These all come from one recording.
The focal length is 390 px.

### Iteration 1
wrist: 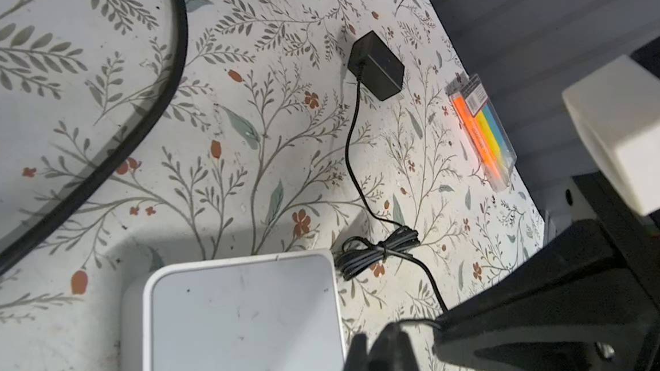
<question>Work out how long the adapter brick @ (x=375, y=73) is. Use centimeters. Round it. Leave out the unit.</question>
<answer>6</answer>

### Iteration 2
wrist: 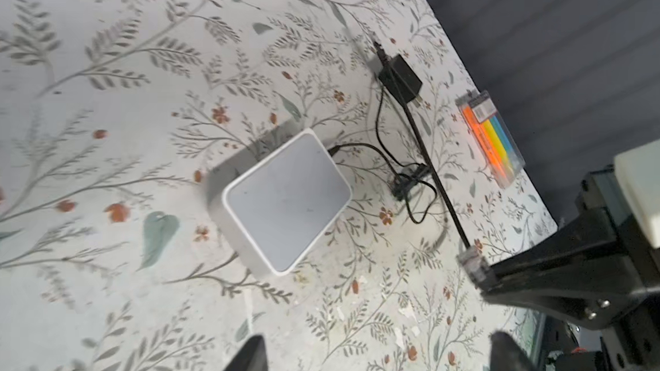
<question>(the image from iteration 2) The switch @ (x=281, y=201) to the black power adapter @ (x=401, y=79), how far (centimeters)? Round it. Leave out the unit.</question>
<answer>23</answer>
